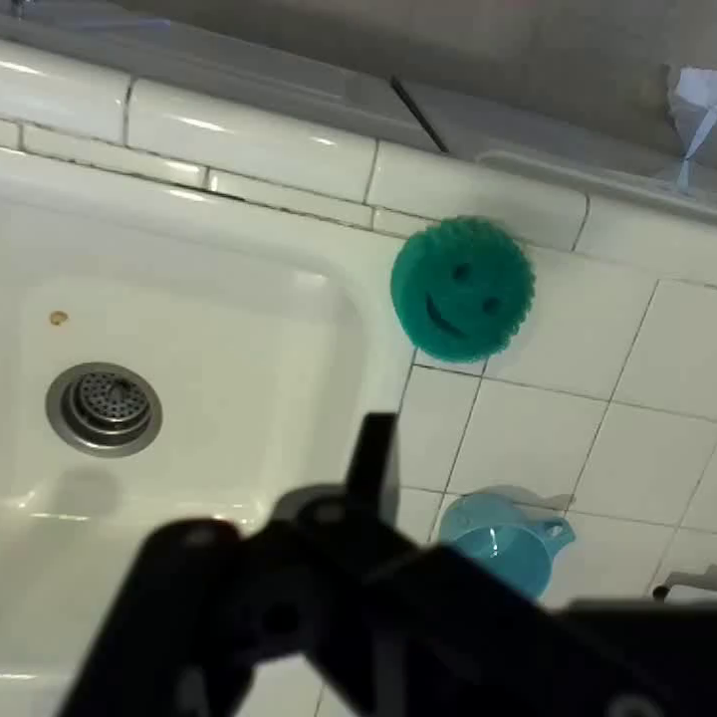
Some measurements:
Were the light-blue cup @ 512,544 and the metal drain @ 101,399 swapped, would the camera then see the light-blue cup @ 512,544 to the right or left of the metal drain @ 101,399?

left

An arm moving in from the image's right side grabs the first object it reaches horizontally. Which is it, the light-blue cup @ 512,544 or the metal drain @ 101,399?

the light-blue cup

